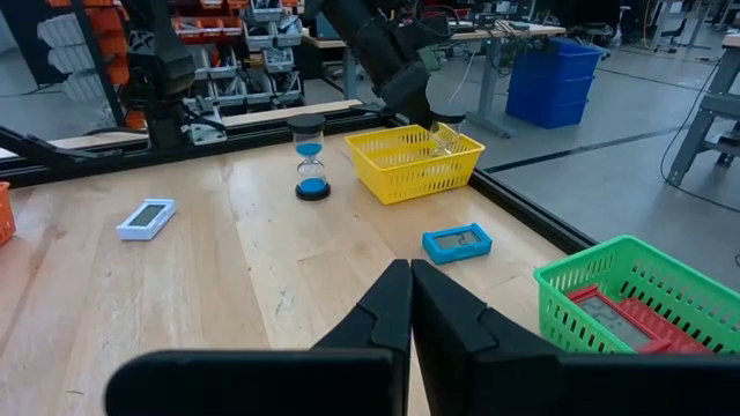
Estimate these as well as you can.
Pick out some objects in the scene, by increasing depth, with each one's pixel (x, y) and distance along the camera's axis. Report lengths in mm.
- red digital timer: [637, 335]; 258 mm
- red digital timer: [680, 342]; 265 mm
- green plastic basket: [623, 267]; 311 mm
- blue digital timer: [460, 243]; 382 mm
- orange storage bin: [7, 222]; 400 mm
- white digital timer: [150, 216]; 421 mm
- blue sand hourglass: [312, 185]; 478 mm
- yellow plastic basket: [396, 164]; 545 mm
- gray storage bin: [254, 43]; 1887 mm
- gray storage bin: [275, 60]; 1960 mm
- gray storage bin: [293, 94]; 2067 mm
- gray storage bin: [260, 79]; 2074 mm
- blue plastic crate: [563, 59]; 2523 mm
- blue plastic crate: [544, 89]; 2708 mm
- blue plastic crate: [525, 108]; 2896 mm

